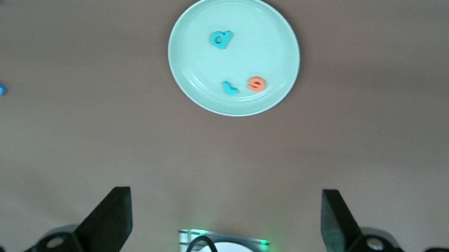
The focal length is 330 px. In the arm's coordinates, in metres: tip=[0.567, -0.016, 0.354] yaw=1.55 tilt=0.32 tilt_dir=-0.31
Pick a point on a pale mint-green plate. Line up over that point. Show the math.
Pale mint-green plate: pixel (262, 49)
Where the gripper would land: (263, 21)
Error right in the picture ≈ 0.000 m
Error up in the picture ≈ -0.045 m
Picture right, in the arm's axes = (cos(yaw), sin(yaw)) = (cos(1.55), sin(1.55)) = (0.021, 1.000)
Picture up, in the arm's axes = (-sin(yaw), cos(yaw)) = (-1.000, 0.021)
Move = error right × picture right + error up × picture up = 0.000 × (0.021, 1.000) + (-0.045) × (-1.000, 0.021) = (0.045, -0.001) m
Goal = tip + move = (0.567, -0.016) + (0.045, -0.001) = (0.612, -0.017) m
Distance to move = √(0.045² + (-0.001)²) = 0.045 m
Lined up before moving (within 0.02 m)? 0.045 ≥ 0.02, so no
